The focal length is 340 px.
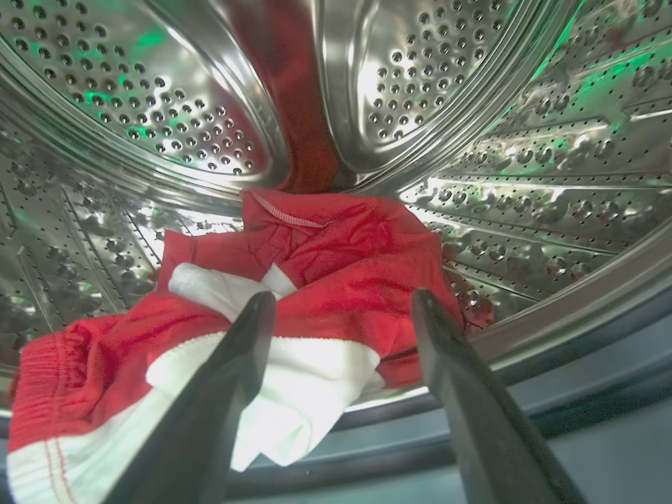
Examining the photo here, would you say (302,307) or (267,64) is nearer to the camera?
(302,307)

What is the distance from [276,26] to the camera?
11.83 inches

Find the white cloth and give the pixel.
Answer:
(306, 377)

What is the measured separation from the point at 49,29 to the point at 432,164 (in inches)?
14.79

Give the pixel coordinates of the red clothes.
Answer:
(342,239)

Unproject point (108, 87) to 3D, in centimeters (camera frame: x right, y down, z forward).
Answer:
(-22.1, -16.0, 33.6)

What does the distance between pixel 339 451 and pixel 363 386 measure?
0.03 metres

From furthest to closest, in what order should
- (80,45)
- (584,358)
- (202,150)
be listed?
(202,150) > (80,45) > (584,358)

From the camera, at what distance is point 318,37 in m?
0.31

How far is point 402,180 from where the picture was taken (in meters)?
0.38

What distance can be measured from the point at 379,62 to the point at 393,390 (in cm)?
32.0

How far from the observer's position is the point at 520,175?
0.29 meters

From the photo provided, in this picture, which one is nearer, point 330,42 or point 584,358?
point 584,358

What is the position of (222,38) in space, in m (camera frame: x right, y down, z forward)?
(-0.100, -0.191, 0.310)

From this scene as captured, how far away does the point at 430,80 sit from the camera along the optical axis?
346mm

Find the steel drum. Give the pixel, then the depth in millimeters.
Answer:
[525, 139], 300 millimeters

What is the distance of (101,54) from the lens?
0.32 meters

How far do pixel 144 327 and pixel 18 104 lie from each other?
1.122 feet

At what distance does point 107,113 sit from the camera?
1.146ft

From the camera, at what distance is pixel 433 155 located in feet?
1.21

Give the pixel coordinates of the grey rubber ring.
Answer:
(663,351)
